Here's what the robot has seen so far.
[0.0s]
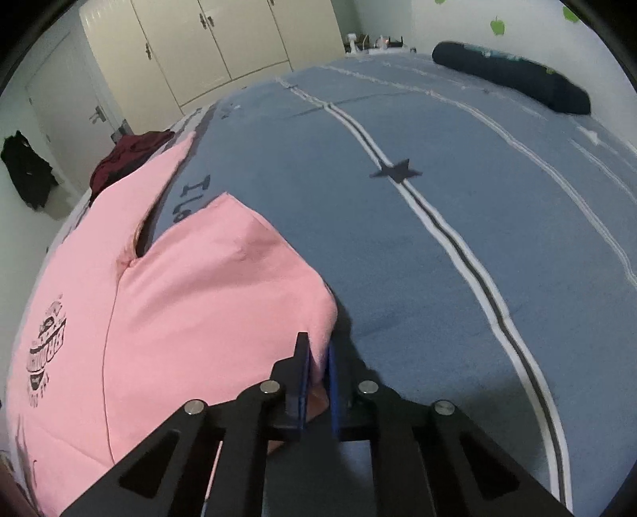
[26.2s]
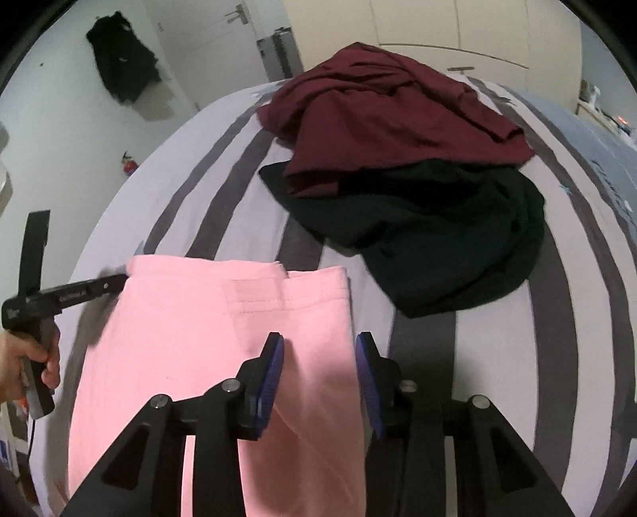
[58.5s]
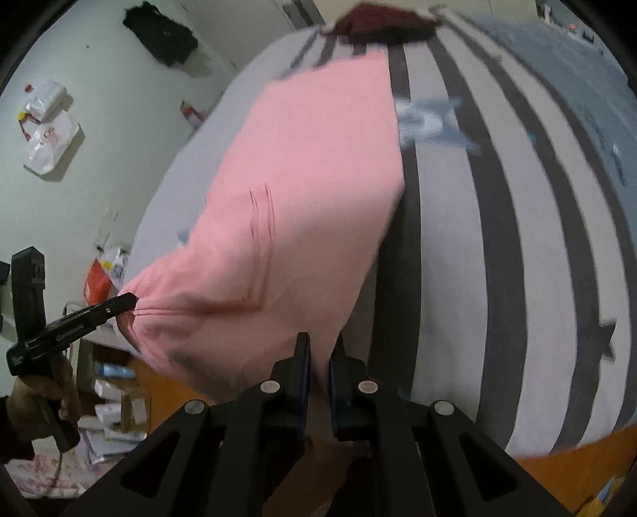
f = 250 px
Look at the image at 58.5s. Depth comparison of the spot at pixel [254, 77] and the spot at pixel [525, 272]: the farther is the spot at pixel [254, 77].
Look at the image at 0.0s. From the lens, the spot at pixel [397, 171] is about 18 centimeters away.
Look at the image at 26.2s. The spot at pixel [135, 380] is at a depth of 15 centimeters.
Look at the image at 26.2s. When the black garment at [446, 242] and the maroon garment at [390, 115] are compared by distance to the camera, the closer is the black garment.
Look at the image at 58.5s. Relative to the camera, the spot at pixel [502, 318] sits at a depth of 15 centimeters.
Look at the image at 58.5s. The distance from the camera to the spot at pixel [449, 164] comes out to 21 centimeters.
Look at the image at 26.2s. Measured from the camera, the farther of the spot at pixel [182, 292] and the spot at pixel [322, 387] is the spot at pixel [182, 292].
